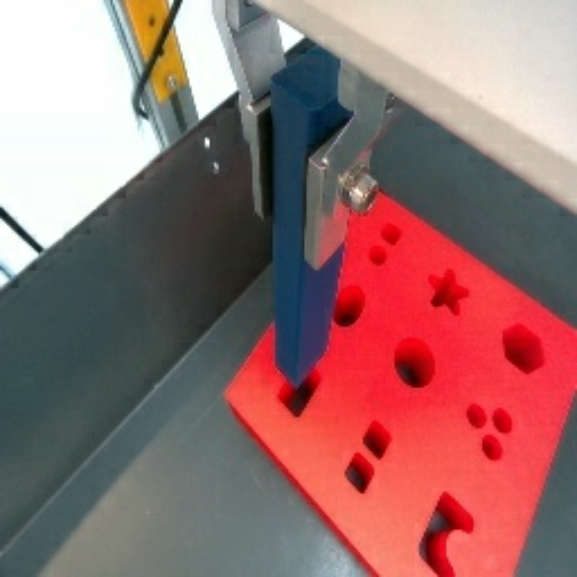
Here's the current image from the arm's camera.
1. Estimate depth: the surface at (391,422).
11.3in
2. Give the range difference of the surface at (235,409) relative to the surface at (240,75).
6.9in
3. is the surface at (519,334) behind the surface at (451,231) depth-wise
nope
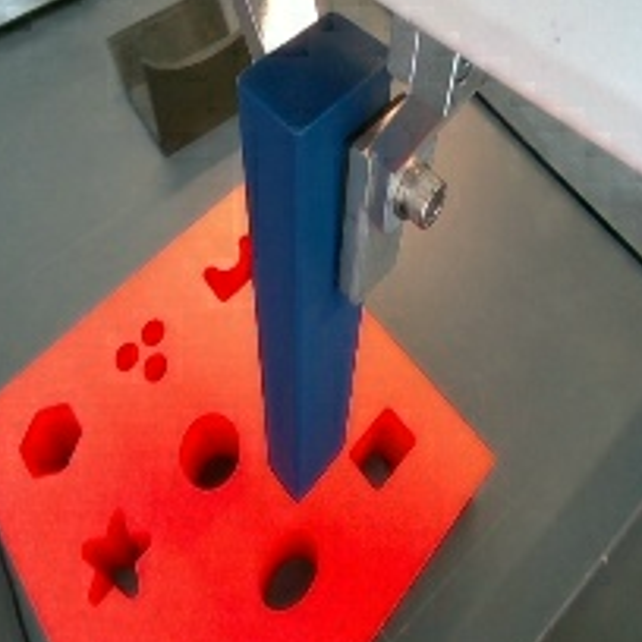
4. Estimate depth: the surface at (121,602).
9.7in
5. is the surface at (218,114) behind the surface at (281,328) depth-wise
yep
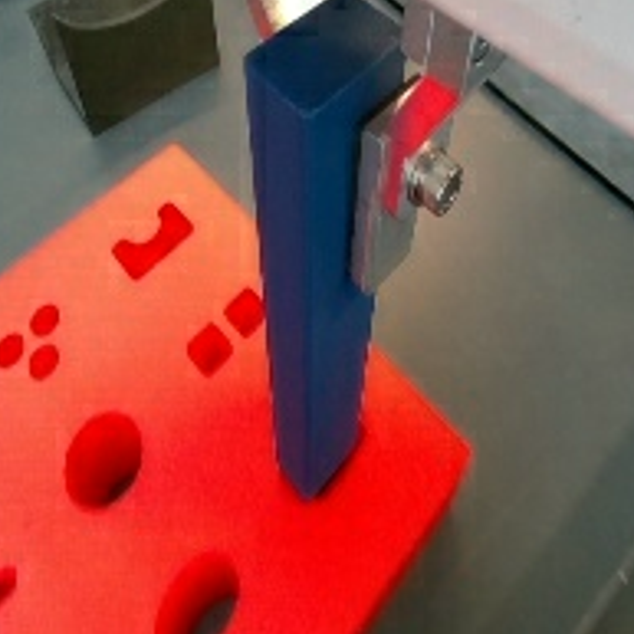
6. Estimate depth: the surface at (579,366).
12.2in
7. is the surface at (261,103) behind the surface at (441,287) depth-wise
nope
